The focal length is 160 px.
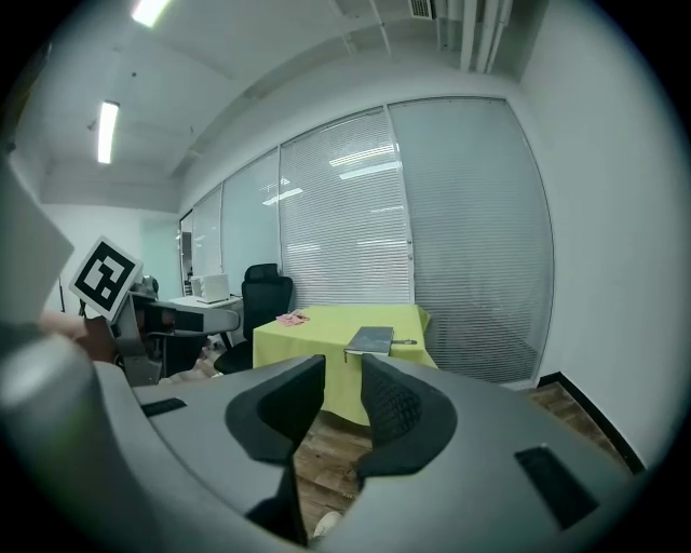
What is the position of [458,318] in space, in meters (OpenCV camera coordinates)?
(0.749, 0.294, 0.937)

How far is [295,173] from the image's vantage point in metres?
1.32

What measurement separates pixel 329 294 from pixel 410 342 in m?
0.81

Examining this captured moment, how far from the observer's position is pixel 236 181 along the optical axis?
5.419 ft

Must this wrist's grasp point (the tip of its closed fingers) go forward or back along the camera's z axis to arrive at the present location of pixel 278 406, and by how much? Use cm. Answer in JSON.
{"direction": "back", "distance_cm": 5.3}

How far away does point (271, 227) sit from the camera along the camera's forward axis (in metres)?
1.43

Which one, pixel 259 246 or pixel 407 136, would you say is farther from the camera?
pixel 259 246

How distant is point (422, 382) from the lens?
6.3 centimetres

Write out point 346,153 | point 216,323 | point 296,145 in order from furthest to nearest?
point 296,145, point 346,153, point 216,323

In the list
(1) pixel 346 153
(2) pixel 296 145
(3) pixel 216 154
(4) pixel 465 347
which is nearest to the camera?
(4) pixel 465 347

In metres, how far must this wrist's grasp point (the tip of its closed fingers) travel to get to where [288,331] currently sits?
0.70

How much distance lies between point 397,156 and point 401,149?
6.9cm

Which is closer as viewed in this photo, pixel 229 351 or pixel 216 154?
pixel 229 351

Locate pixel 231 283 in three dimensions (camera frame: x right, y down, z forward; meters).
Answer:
(-1.345, 0.115, 1.704)

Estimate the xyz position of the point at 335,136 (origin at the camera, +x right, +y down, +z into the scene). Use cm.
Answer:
(-8.7, -118.7, 116.6)

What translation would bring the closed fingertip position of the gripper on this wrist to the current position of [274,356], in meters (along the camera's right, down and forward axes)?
(-0.333, 0.349, 0.597)

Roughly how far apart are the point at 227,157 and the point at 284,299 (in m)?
2.29

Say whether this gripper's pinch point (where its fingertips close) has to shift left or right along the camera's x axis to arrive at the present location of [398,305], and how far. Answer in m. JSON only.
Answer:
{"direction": "right", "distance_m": 0.368}

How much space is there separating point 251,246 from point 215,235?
87.4 centimetres

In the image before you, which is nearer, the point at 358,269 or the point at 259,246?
the point at 358,269

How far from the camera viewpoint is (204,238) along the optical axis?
1.99m

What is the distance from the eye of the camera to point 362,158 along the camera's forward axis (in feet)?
3.60

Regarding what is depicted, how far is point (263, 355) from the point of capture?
2.392 ft

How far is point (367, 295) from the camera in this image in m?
1.14

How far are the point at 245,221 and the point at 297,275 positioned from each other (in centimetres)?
92.5

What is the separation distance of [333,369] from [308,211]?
1.17m

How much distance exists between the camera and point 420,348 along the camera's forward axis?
18.73 inches
